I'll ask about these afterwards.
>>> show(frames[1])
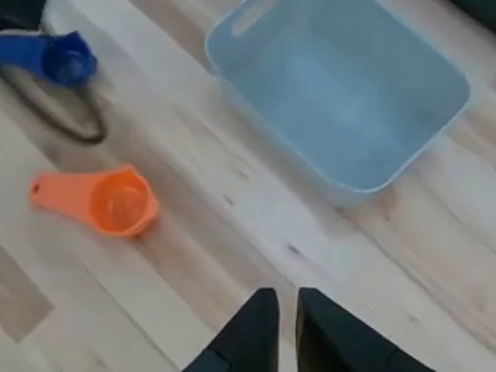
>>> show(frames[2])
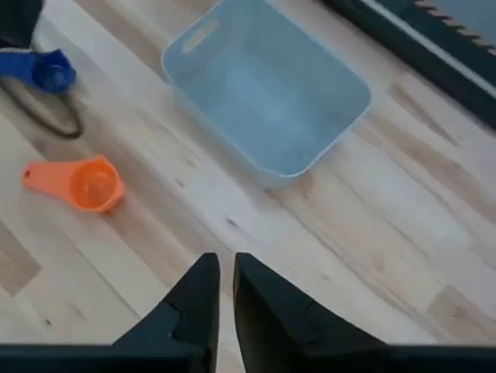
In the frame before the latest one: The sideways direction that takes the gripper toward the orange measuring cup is left.
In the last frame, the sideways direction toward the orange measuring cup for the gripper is left.
